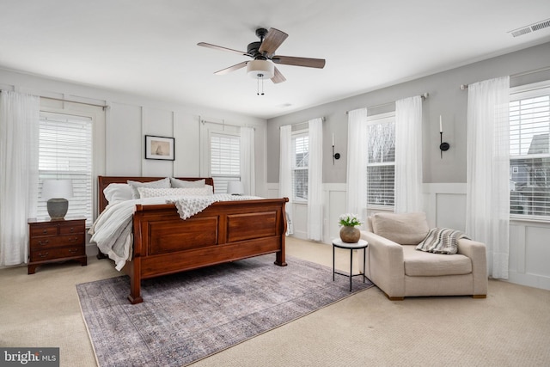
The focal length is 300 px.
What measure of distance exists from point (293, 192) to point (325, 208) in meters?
0.94

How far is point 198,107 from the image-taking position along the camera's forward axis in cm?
590

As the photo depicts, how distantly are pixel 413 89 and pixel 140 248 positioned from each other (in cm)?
419

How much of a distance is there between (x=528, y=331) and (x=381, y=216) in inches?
65.4

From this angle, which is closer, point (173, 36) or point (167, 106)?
point (173, 36)

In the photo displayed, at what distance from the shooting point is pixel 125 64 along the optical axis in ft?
12.5

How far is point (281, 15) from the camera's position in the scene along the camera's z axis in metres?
2.69

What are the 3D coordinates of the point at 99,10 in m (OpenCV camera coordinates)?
(-1.55, -1.53, 2.61)

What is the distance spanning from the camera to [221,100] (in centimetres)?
552

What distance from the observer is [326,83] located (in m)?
4.61

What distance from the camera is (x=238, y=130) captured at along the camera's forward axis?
6523 millimetres

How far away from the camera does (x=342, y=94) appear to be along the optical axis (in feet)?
17.0

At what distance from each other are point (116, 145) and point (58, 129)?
81 cm

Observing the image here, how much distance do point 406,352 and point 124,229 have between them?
2702 millimetres

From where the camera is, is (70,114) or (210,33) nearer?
(210,33)

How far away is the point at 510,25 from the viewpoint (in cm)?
288

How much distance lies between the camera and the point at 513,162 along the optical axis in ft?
11.4

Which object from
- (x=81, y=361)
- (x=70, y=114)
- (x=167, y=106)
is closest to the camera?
(x=81, y=361)

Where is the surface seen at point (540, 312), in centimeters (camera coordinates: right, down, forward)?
(241, 117, 267)

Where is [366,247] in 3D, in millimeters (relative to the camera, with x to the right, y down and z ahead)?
(1031, 716, 3324)

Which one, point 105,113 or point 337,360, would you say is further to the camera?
point 105,113

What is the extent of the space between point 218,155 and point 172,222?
3198 millimetres

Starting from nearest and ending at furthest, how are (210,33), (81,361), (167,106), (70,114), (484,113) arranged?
(81,361) → (210,33) → (484,113) → (70,114) → (167,106)
